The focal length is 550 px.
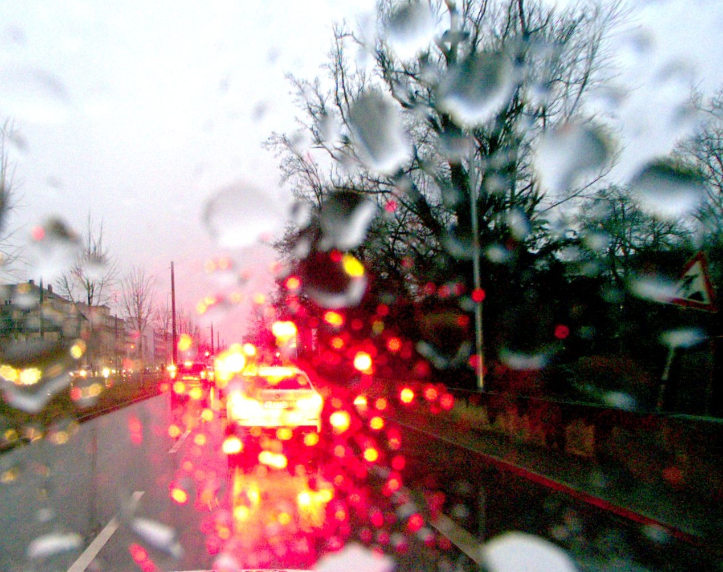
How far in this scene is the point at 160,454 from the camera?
8.54 meters

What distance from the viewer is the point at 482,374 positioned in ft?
43.8

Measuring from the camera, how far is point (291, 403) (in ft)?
31.5

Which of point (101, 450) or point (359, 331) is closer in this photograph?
point (101, 450)

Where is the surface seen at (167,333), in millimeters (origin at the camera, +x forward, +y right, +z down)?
(39085, -14547, 3373)

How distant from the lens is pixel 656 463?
7.05 m

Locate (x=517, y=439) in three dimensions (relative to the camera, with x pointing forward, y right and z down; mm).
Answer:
(10126, 2568, 2648)

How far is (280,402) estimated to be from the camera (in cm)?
960

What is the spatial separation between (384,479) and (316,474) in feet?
8.79

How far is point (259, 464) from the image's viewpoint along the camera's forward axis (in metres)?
9.26

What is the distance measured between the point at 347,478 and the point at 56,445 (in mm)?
5395

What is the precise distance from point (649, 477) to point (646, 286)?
2.45 m

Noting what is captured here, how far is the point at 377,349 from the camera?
23.2 metres

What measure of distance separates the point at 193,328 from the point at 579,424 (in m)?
55.2

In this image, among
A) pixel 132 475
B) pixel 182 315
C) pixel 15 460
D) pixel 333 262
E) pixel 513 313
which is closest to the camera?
pixel 132 475

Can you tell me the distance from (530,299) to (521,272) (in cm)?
83

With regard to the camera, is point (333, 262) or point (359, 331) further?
point (333, 262)

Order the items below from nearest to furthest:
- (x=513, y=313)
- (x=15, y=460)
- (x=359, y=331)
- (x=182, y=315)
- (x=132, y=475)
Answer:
1. (x=132, y=475)
2. (x=15, y=460)
3. (x=513, y=313)
4. (x=359, y=331)
5. (x=182, y=315)

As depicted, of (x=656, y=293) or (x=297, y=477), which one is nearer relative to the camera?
(x=656, y=293)

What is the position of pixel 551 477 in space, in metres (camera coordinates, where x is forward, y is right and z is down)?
(7.29, 2.26, 2.36)

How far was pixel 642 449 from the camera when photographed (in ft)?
23.9

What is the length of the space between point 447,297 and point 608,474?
451 inches

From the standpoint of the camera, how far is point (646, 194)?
827 centimetres
